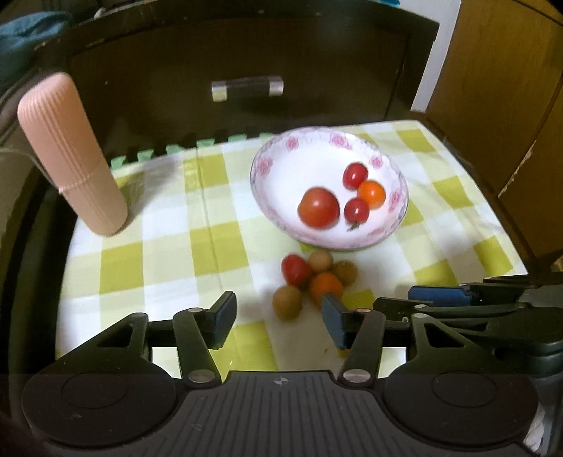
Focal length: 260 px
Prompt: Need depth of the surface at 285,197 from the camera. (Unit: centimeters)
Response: around 30.3 cm

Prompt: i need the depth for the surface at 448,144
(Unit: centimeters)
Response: around 77.7 cm

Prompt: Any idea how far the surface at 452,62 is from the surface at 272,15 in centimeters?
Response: around 81.1 cm

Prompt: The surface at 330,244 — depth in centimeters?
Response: around 25.4 cm

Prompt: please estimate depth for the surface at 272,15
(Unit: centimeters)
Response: around 22.5 cm

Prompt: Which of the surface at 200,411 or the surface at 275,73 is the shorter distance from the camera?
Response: the surface at 200,411

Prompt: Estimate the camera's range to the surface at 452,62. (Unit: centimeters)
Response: around 61.7 cm

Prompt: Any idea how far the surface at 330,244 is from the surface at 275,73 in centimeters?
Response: around 23.2 cm

